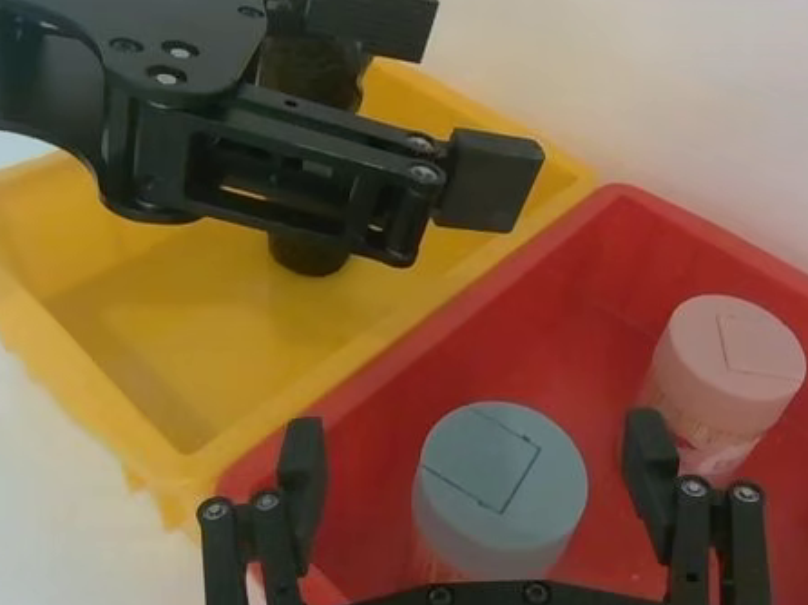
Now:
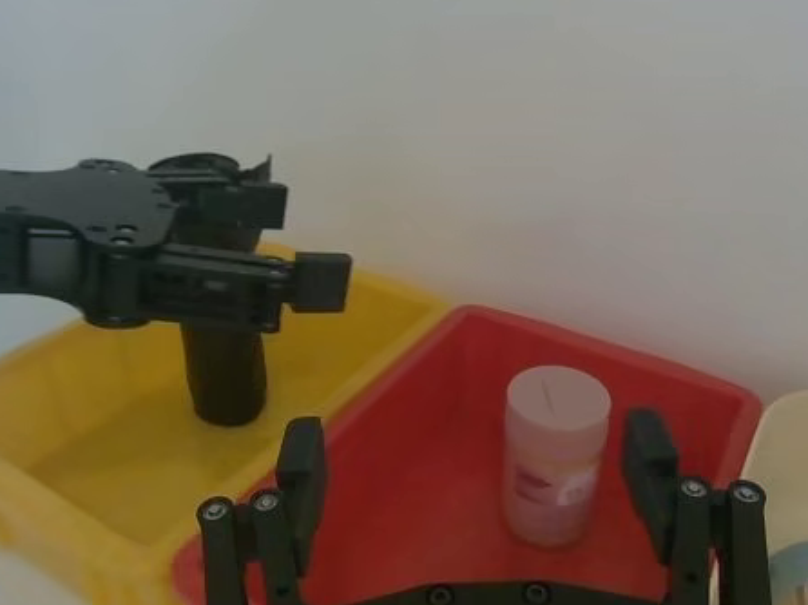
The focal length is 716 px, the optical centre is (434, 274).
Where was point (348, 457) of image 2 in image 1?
[448, 363]
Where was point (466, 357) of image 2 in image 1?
[604, 248]
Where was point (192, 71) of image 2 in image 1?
out of view
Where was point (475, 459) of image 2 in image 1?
[593, 374]
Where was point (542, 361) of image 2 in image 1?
[706, 276]
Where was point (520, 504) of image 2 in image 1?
hidden
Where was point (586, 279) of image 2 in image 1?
[785, 178]
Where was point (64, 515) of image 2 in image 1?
[94, 386]
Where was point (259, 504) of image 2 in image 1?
on the gripper
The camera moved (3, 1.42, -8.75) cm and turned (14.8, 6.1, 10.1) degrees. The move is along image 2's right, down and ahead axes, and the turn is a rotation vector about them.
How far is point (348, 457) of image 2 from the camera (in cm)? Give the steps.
In image 1: (448, 363)
Lens distortion: small
With the camera's turn undone = (448, 363) rotated by (-14.8, -6.1, -10.1) degrees = (404, 564)
Shift in y = 564 - 457 = 107 px
Pixels from centre = 564 - 274 = 290 px
Depth = (focal length · move down - pixels from centre · move ahead) / shift = (716 · 1.42 - 290 · (-8.75)) / 107 = (1016.72 - (-2537.5)) / 107 = 3554.22 / 107 = 33.2 cm
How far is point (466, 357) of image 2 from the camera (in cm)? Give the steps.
In image 1: (604, 248)
Lens distortion: small
With the camera's turn undone = (604, 248) rotated by (-14.8, -6.1, -10.1) degrees = (537, 410)
Shift in x = 537 - 466 = 71 px
Pixels from centre = 537 - 434 = 103 px
Depth = (focal length · move right - pixels from centre · move ahead) / shift = (716 · 3 - 103 · (-8.75)) / 71 = (2148 - (-901.25)) / 71 = 3049.25 / 71 = 42.9 cm
